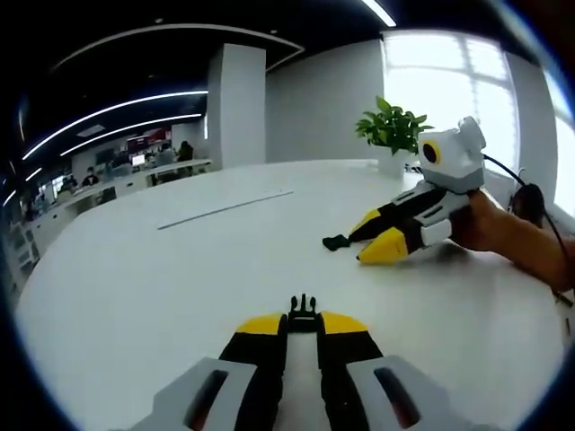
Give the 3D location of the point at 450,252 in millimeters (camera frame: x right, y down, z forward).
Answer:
(201, 37, 183)

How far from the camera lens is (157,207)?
14.18 inches

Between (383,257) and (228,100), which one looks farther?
(228,100)

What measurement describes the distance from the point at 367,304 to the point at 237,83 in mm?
3036

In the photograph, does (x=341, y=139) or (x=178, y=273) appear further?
(x=341, y=139)

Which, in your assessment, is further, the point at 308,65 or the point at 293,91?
the point at 293,91

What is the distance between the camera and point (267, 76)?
3.253 metres

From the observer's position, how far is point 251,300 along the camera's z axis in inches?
5.39

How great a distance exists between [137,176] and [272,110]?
9.677ft

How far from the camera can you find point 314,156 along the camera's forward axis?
117.14 inches

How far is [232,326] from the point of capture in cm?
11.2

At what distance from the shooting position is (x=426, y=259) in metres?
0.175

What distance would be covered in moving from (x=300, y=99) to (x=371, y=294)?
3.495m

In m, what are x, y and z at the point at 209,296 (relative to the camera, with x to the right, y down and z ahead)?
(-0.070, 0.060, 0.137)

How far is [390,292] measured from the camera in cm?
13.6

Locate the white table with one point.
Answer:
(134, 296)

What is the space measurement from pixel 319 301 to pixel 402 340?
6.9 cm

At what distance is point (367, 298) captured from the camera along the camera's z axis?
0.134 m
